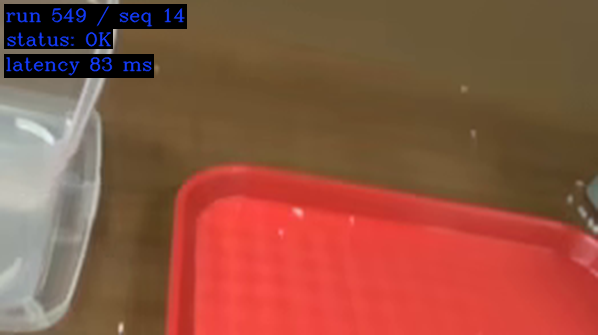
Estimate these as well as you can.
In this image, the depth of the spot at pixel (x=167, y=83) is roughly 54 cm.
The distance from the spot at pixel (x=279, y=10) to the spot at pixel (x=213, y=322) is 34 cm.
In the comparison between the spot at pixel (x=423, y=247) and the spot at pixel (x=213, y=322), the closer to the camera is the spot at pixel (x=213, y=322).
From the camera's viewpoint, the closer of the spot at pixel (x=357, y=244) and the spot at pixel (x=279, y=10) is the spot at pixel (x=357, y=244).
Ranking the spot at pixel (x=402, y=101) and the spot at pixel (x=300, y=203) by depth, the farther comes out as the spot at pixel (x=402, y=101).
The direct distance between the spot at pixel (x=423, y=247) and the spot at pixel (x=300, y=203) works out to 8 cm.
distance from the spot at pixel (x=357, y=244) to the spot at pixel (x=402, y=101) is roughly 21 cm
